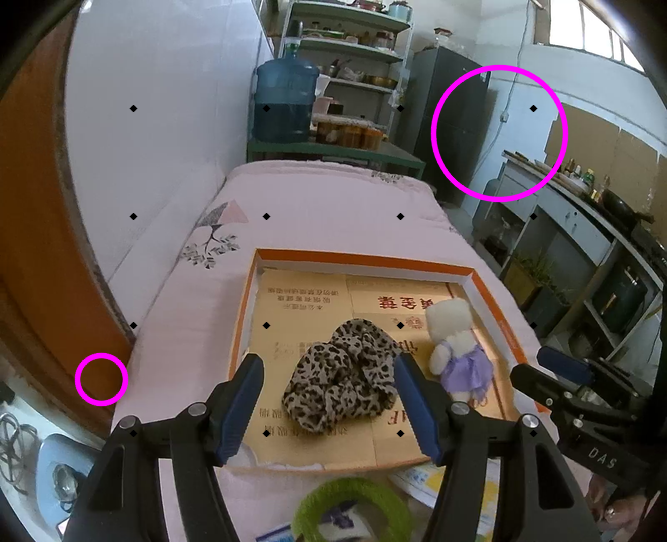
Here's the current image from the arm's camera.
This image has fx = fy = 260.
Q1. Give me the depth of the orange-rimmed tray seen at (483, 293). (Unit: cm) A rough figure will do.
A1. Roughly 30 cm.

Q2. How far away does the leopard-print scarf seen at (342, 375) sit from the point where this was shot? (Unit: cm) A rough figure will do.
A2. Roughly 19 cm.

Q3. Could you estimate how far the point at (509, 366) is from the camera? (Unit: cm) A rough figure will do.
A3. Roughly 24 cm.

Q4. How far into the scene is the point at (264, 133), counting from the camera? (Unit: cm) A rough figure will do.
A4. Roughly 93 cm.

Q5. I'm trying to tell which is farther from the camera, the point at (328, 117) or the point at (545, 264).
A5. The point at (545, 264).

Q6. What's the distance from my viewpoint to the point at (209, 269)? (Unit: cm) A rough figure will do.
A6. Roughly 29 cm.

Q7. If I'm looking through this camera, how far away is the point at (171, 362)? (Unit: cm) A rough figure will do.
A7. Roughly 20 cm.

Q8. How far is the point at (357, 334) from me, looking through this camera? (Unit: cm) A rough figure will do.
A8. Roughly 23 cm.

